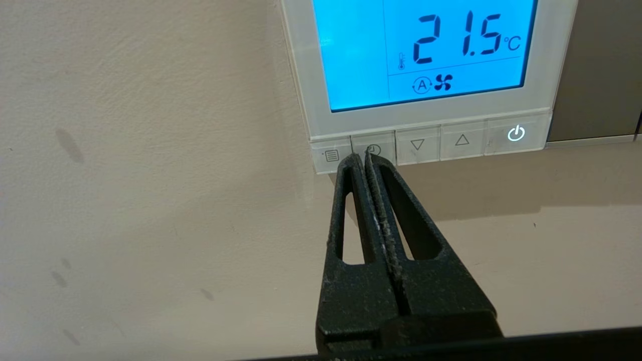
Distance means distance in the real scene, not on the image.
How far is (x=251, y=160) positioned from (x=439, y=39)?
85mm

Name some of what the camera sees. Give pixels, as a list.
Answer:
- buttons (417, 145)

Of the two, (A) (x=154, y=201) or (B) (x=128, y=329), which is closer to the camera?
(A) (x=154, y=201)

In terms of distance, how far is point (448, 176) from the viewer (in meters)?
0.137

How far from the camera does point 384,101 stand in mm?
107

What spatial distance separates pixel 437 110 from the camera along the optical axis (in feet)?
0.351

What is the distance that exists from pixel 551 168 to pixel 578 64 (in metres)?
0.048

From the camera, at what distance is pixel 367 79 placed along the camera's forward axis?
10.3 cm

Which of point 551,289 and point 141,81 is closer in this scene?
point 141,81

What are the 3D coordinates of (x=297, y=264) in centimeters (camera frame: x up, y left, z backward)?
(-4.4, 1.4, -17.1)

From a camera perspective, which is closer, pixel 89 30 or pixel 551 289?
pixel 89 30

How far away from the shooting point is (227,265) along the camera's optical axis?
174 millimetres

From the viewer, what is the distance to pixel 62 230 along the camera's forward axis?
168mm

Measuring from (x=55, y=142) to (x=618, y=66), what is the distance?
213 mm

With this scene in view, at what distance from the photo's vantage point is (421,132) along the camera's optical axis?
111 mm

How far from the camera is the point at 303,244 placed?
0.163 metres

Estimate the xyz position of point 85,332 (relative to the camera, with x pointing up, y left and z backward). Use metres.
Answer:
(-0.103, 0.163, -0.218)

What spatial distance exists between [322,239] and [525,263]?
0.103 meters
